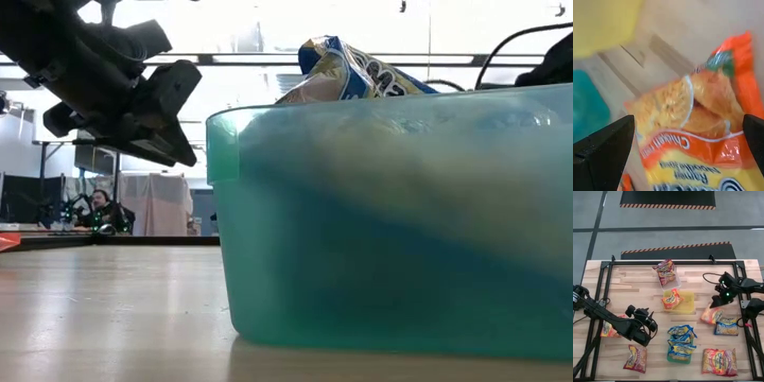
pointing at the orange packet at <704, 127>: required horizontal and vertical move
Use a full sentence.
You point straight at the orange packet at <704, 127> after moving 0.3 inches right and 0.2 inches down.
